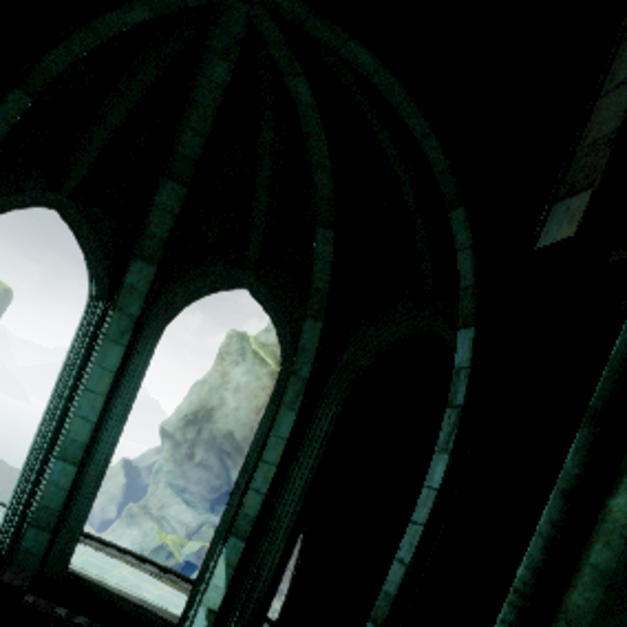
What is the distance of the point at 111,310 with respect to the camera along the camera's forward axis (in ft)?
37.0

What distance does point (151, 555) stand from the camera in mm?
43268

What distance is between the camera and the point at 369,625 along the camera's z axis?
7790 millimetres

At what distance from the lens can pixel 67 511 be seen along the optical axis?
10858mm

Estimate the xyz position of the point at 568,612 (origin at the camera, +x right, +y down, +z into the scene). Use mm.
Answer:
(848, 1023, 2426)

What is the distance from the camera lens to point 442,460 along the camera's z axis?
26.5ft

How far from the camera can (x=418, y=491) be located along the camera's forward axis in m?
13.6

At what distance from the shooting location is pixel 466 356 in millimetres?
8251

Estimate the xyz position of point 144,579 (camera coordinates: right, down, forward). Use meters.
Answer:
(-3.33, 5.28, 13.02)

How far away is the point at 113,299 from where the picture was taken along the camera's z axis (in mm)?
11349

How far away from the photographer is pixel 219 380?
57.9m
